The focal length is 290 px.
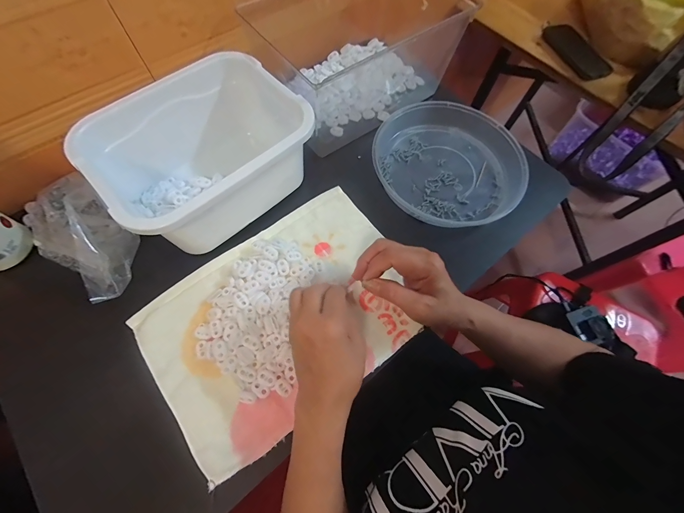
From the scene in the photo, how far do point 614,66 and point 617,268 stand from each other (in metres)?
0.67

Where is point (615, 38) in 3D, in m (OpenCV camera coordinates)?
(0.594, -0.474, 0.632)

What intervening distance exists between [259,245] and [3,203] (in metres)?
0.45

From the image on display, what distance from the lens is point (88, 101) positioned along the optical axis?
396 millimetres

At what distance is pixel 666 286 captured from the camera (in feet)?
2.91

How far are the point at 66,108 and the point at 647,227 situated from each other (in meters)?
1.98

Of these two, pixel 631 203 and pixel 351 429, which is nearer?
pixel 351 429

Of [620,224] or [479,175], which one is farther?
[620,224]

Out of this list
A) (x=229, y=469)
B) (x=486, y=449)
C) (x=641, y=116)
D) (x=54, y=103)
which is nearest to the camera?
(x=486, y=449)

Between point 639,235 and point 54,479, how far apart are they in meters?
2.00

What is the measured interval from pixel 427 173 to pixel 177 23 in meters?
0.41

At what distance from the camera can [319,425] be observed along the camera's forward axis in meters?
0.27

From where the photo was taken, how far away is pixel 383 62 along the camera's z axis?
1.837 feet

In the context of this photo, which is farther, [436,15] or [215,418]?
[436,15]

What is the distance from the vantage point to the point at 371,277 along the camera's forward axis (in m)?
0.30

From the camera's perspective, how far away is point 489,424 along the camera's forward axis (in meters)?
0.27

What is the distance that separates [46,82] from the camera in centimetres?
35.4

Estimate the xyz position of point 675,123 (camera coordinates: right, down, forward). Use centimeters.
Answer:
(63.2, -25.2, 55.1)

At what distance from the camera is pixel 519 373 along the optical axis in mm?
365

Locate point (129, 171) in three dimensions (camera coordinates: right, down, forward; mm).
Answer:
(-292, -117, 399)

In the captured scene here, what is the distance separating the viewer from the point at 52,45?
33.4 centimetres

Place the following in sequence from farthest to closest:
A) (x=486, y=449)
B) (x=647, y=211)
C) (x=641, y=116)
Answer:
1. (x=647, y=211)
2. (x=641, y=116)
3. (x=486, y=449)

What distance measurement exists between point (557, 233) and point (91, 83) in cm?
160.7
